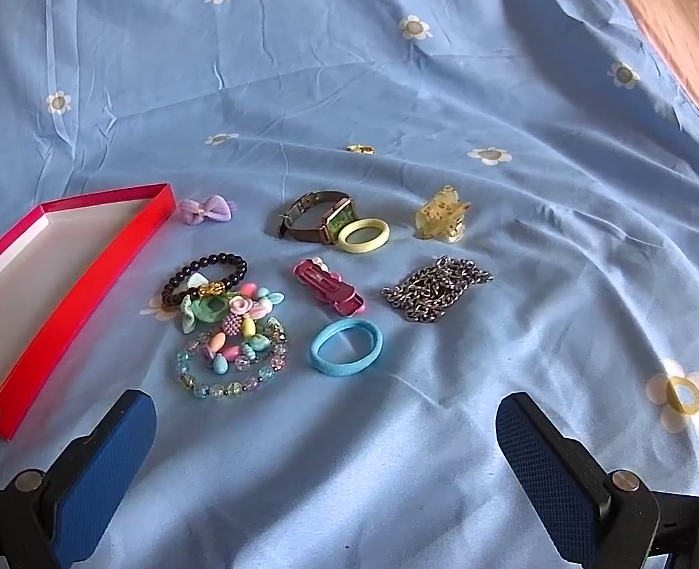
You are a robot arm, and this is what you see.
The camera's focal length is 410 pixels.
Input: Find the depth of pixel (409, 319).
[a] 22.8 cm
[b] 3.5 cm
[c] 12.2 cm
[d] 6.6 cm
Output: a
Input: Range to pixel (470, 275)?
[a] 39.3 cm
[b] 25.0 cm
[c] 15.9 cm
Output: b
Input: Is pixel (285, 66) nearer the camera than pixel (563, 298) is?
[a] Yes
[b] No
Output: b
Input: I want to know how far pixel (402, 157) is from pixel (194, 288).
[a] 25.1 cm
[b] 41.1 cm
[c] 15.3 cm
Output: a
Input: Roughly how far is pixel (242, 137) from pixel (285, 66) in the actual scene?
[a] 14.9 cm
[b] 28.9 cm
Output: a
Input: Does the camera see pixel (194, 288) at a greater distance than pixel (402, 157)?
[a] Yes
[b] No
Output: b
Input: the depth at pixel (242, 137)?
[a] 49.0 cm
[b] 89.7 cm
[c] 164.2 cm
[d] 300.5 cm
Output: a
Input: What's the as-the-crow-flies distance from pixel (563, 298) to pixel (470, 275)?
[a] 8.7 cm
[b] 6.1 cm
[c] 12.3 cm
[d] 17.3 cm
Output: b
